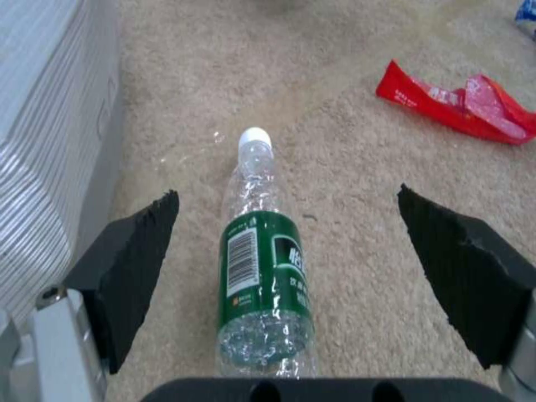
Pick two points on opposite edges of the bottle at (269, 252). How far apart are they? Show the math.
Physical size ≈ 5.7 cm
Endpoints: (219, 252), (302, 252)
Apparent size = 302 − 219 = 83 px
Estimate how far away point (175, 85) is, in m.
0.331
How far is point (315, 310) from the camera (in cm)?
22.0
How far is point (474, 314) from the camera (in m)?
0.087
